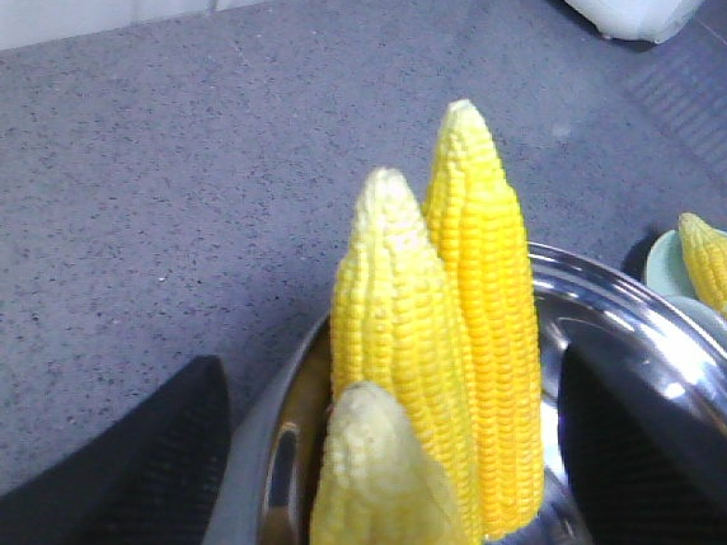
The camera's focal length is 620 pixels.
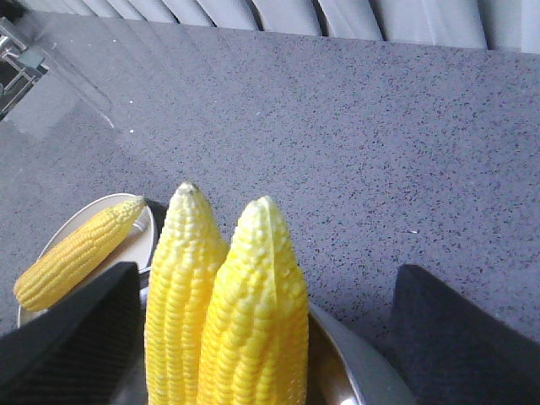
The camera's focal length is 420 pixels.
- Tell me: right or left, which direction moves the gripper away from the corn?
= right
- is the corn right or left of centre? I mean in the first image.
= right
